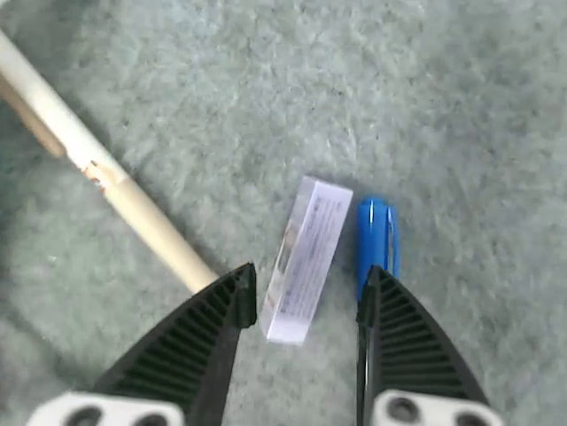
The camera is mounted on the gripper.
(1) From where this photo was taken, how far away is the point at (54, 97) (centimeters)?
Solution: About 14.0 centimeters
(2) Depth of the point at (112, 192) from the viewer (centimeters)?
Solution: About 14.3 centimeters
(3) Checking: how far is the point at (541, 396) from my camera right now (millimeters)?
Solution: About 181 millimeters
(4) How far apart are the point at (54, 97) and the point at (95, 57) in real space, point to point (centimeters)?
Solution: About 2.1 centimeters
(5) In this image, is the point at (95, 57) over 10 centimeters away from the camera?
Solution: Yes
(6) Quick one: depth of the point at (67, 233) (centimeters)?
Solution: About 15.1 centimeters
